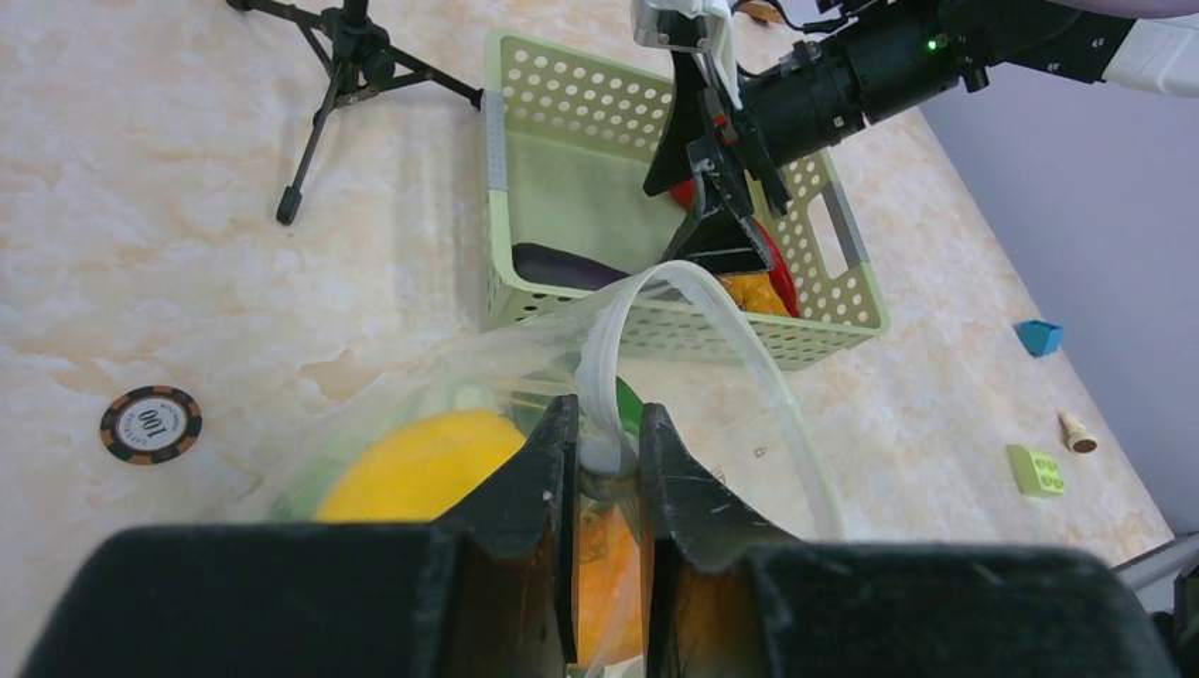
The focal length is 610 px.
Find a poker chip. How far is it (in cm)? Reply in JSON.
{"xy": [151, 420], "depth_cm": 29.2}
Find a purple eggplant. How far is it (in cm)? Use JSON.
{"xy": [547, 267], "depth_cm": 37.8}
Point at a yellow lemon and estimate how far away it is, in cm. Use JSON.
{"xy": [434, 458], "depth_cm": 18.6}
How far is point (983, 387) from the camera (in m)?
0.605
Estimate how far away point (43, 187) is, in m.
0.322
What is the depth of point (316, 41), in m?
0.419
